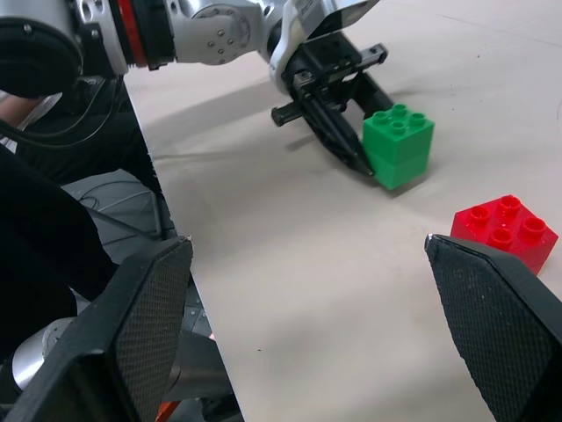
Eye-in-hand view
| point (375, 205) camera depth | 23.1 cm |
| depth at point (40, 331) | 32.8 cm |
| farther from viewpoint point (199, 190) vs point (396, 220) | point (199, 190) |
| point (314, 155) behind point (325, 352) (depth) | 11.3 cm |
| point (383, 140) z distance from camera | 21.0 cm |
